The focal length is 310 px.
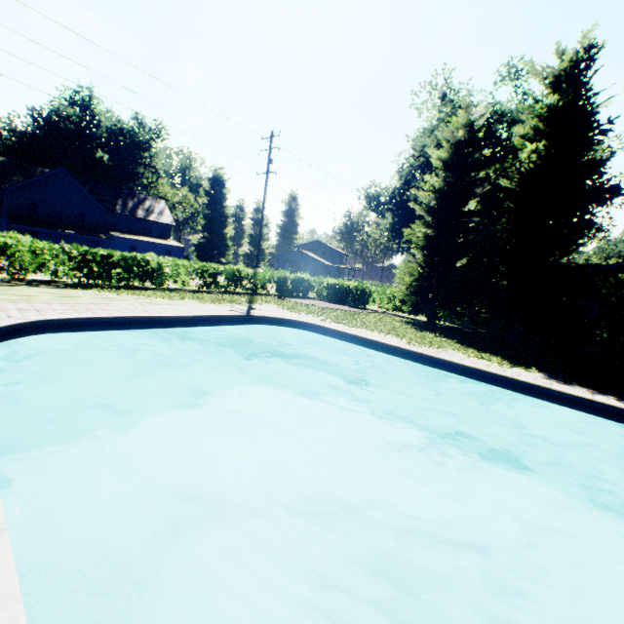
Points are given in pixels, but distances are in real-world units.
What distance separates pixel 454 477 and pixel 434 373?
297 centimetres

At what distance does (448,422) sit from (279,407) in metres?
5.69

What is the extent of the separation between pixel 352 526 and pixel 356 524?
0.10m

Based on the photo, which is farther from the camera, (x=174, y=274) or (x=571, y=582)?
(x=174, y=274)

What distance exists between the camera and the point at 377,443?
30.8 feet

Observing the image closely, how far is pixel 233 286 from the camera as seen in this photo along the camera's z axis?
68.7 feet

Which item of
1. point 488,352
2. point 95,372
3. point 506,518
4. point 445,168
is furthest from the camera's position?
point 445,168

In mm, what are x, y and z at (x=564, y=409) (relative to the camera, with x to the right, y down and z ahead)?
(6314, 2455, 7816)

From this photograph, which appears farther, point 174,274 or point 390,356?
point 174,274

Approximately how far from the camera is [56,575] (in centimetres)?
451

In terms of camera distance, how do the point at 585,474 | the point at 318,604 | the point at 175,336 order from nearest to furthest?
the point at 318,604 → the point at 585,474 → the point at 175,336

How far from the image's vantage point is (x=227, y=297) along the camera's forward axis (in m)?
17.4

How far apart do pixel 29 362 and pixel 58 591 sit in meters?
5.38

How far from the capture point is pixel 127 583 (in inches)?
177

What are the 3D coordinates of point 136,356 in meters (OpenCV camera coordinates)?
(-5.49, 1.39, 9.79)

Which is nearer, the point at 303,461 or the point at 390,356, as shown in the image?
the point at 303,461

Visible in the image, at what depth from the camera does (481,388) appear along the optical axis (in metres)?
9.02

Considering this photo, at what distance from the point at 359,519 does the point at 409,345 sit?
246 inches

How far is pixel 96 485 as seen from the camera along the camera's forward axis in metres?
6.45

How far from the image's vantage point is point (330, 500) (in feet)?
21.8

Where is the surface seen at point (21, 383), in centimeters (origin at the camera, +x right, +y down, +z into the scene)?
(-693, 171, 745)

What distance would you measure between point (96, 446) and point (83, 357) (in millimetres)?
2463

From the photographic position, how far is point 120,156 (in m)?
57.4
